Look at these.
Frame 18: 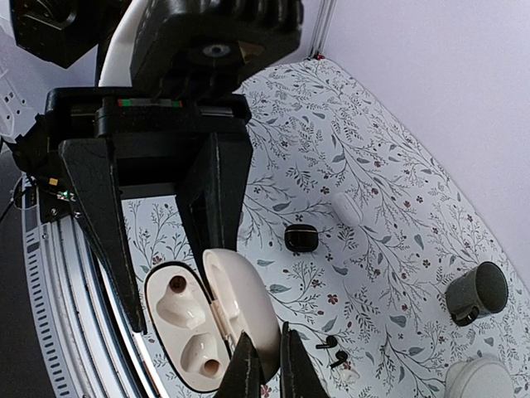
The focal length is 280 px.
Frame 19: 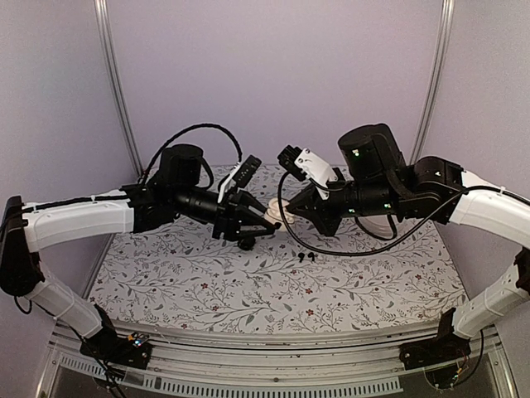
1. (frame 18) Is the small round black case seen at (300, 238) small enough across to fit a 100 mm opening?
yep
